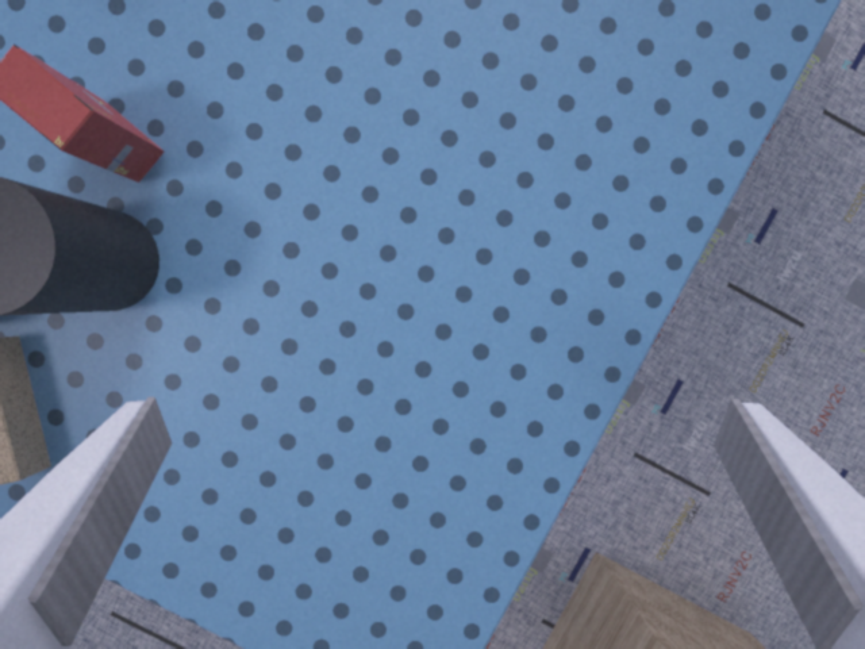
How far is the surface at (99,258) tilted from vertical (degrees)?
0 deg
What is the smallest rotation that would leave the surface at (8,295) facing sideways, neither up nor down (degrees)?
90 deg
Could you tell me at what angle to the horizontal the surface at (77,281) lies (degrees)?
90 deg
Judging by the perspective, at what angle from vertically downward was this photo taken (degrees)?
3 deg
